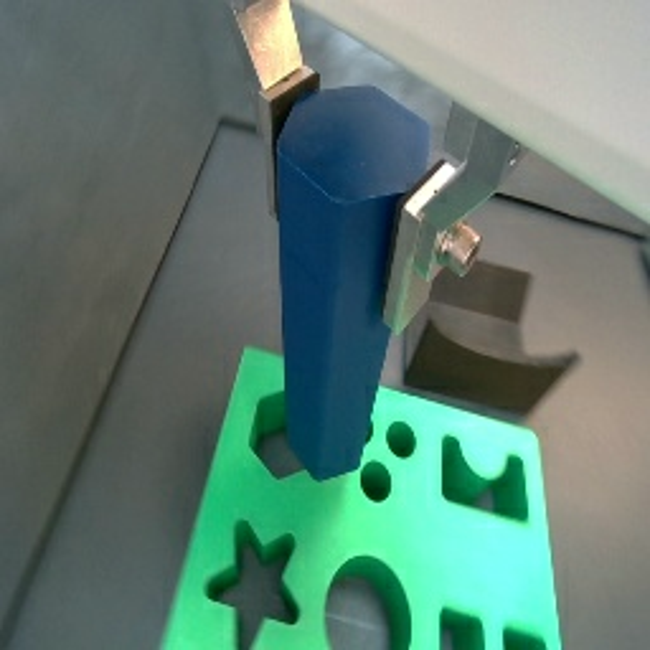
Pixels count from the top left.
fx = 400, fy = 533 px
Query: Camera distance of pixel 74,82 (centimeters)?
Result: Approx. 32.9cm.
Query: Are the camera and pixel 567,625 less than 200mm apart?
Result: No.
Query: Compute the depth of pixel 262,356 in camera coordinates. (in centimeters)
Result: Approx. 30.7cm.
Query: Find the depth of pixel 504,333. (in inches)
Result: Approx. 15.8in.
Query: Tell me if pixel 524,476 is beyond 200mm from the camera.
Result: Yes.
